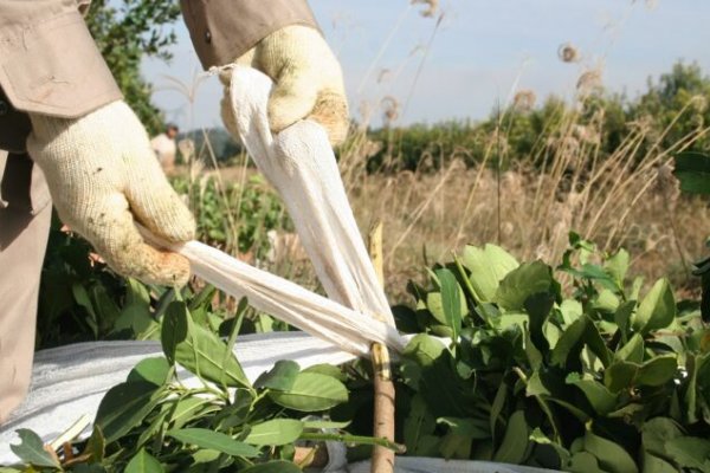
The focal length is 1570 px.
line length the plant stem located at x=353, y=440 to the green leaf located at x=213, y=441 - 0.12 m
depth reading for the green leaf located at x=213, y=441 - 1.24 m
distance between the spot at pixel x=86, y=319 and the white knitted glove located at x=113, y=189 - 0.36 m
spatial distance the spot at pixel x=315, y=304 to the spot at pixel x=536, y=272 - 0.20 m
